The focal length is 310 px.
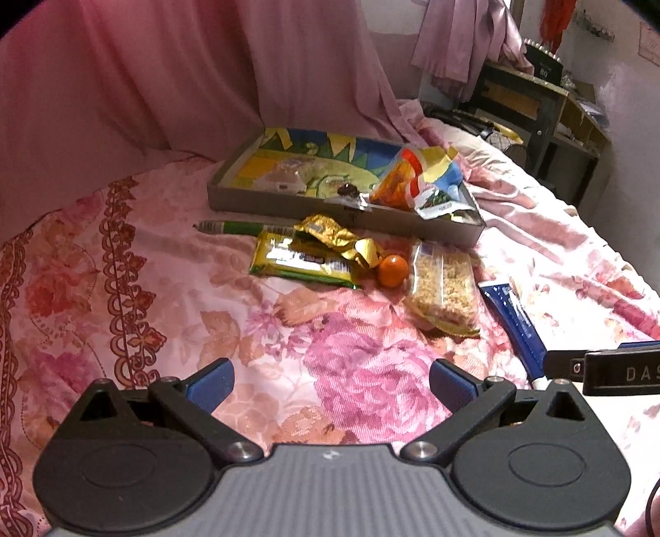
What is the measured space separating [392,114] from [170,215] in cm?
53.1

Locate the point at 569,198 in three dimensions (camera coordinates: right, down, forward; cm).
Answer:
(150.2, -57.0, 146.0)

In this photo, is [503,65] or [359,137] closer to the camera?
[359,137]

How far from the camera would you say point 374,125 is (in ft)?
2.018

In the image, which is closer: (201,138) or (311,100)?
(201,138)

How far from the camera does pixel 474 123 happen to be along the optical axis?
2.152ft

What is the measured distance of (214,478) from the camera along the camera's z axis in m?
0.050

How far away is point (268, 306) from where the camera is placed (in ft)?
0.884

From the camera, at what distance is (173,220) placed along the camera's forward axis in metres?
0.333

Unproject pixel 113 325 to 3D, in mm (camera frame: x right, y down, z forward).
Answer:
(-196, 33, 222)

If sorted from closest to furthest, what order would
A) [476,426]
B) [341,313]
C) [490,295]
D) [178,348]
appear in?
1. [476,426]
2. [178,348]
3. [341,313]
4. [490,295]

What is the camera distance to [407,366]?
0.815 ft

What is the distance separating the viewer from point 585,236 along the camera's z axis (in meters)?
0.380

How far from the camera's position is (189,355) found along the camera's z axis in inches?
8.79

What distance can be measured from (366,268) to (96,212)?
1.196 feet

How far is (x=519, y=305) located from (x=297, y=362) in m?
0.262

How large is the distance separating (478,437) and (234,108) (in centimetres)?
65.3

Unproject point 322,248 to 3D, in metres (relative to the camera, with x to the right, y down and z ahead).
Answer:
(-0.011, -0.041, 0.320)

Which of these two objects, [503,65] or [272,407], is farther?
[503,65]

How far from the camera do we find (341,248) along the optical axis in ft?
1.024

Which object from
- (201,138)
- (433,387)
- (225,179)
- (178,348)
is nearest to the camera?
(433,387)

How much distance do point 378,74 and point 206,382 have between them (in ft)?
2.259

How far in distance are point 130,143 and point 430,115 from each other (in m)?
0.728
